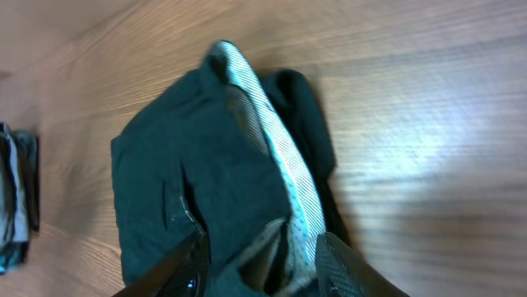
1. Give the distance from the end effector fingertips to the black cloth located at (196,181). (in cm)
16.0
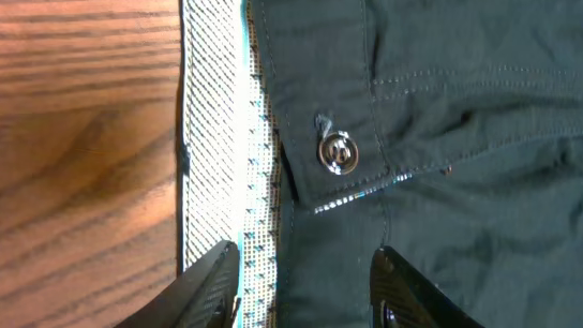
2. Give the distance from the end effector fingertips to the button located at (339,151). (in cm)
4.9
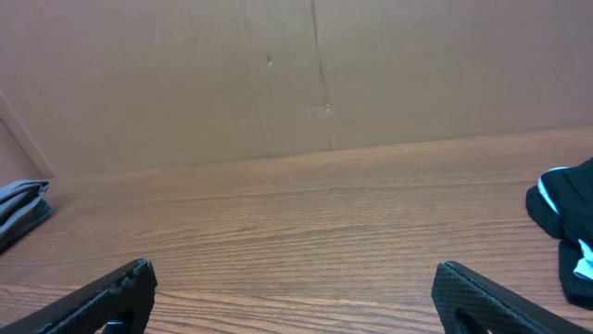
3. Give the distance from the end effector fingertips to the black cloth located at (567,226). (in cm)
35.6
